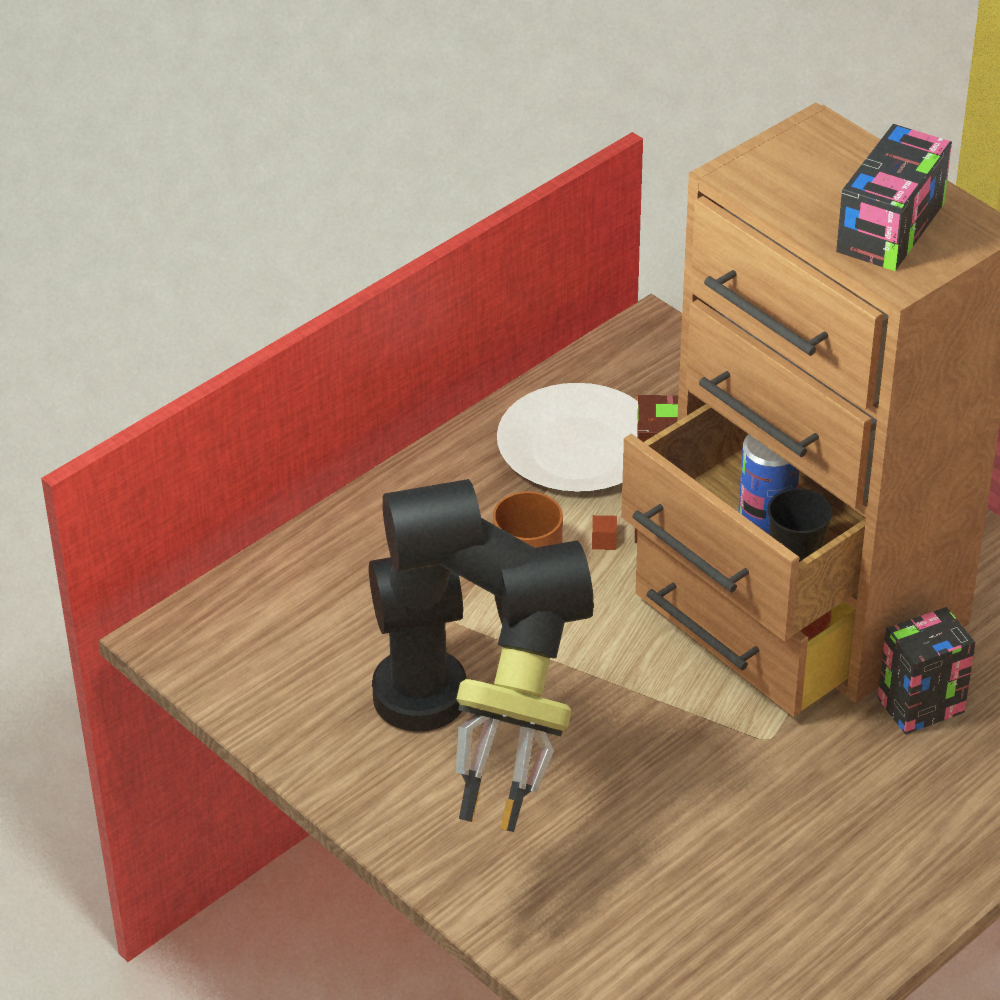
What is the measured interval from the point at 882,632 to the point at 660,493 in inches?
12.00

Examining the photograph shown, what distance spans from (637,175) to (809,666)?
82.6cm

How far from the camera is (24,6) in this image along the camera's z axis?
5.533 metres

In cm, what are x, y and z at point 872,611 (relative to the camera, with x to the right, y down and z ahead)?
(42.1, 12.6, 320.8)

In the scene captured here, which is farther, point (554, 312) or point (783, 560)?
point (554, 312)

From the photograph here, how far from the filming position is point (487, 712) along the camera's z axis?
295.7 cm

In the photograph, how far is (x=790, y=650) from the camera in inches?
126.17

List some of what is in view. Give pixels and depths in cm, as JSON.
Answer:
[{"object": "plate", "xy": [569, 436], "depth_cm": 363.7}]

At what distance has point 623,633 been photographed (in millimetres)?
3388

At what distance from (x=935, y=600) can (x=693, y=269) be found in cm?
50.4

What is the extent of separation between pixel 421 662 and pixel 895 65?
2.505 metres

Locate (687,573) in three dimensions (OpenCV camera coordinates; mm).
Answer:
(218, 85, 3299)

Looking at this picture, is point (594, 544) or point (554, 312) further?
point (554, 312)

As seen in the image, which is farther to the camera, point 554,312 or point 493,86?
point 493,86

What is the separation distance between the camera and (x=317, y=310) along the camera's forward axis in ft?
15.920

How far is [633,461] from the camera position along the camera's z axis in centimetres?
322.3

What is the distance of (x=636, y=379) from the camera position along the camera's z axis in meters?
3.724

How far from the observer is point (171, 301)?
4.873 m
